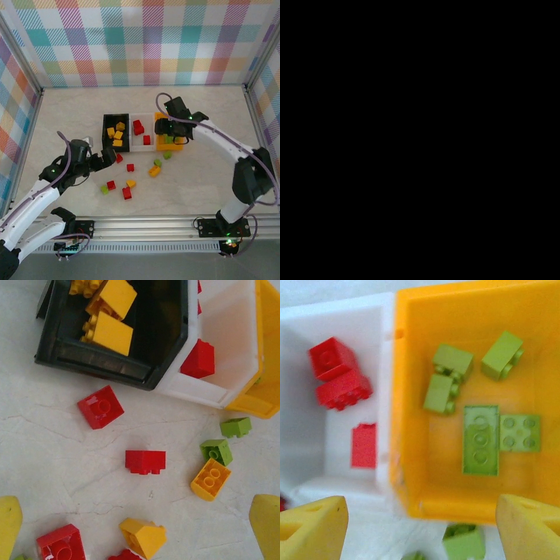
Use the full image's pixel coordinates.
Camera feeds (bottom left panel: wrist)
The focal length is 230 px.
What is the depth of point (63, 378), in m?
0.22
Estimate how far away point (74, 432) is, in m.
0.22
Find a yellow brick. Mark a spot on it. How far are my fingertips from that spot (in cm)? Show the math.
Where the fingertips would meet: pixel (135, 507), depth ≈ 9.3 cm
Yellow brick: pixel (143, 536), depth ≈ 21.8 cm
Ahead = object depth - fingertip depth = 21.8 - 9.3 = 12.5 cm
Right of the fingertips ≈ 0.9 cm
Down from the fingertips ≈ 7.6 cm
Total distance = √(ahead² + right² + down²) = √(12.5² + 0.9² + 7.6²) = 14.7 cm
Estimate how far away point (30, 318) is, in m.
0.21
